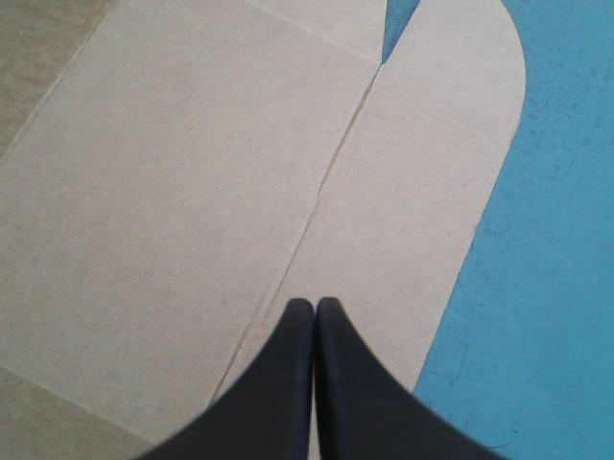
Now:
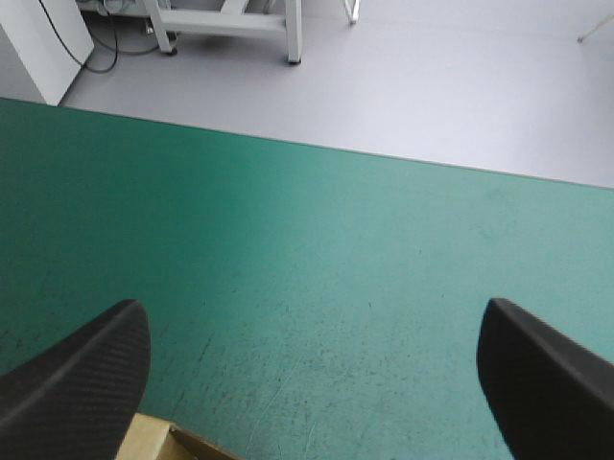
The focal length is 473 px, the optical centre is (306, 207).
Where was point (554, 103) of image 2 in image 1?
out of view
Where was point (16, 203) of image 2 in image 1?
out of view
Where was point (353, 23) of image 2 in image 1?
out of view
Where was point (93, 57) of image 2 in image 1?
out of view
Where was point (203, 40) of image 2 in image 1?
out of view
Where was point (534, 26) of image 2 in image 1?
out of view
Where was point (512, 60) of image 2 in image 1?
out of view
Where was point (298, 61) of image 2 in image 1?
out of view
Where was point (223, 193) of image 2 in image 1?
out of view
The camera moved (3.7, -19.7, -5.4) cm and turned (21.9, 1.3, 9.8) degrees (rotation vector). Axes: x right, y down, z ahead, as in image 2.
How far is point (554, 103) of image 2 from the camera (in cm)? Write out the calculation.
In image 1: out of view, so can't triangulate
Depth by eye ≈ 160.2 cm
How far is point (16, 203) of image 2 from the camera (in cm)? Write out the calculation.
In image 1: out of view, so can't triangulate
Depth by eye ≈ 57.6 cm
